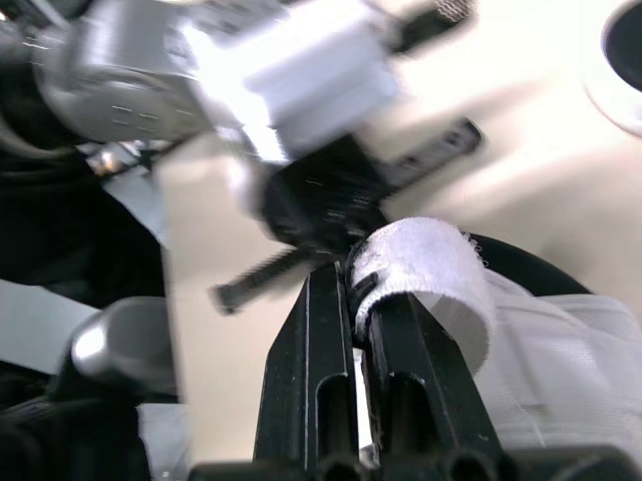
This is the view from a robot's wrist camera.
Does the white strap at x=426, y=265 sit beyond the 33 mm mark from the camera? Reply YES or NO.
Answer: YES
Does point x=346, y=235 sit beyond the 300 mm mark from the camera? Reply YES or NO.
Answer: NO
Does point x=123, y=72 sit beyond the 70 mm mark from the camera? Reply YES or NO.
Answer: YES
